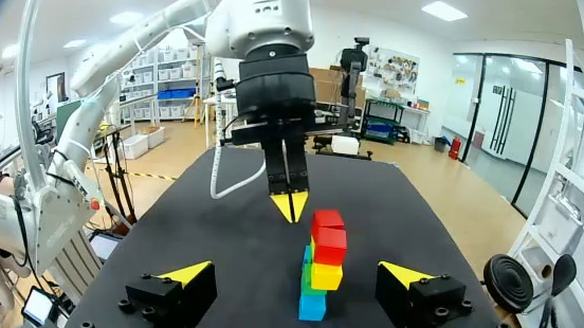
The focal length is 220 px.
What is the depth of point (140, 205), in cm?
157.8
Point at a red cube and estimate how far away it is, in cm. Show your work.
Location: (329, 239)
Edges: (329, 228), (329, 265)
Span in the image = 265 − 228 = 37 px
Real span ≈ 4.0 cm
Depth = focal length × real span ÷ span in the image = 220 × 4.0 ÷ 37 = 23.8 cm
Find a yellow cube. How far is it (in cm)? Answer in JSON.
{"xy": [326, 276], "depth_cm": 22.5}
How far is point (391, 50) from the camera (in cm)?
363.3
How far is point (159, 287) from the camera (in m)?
0.062
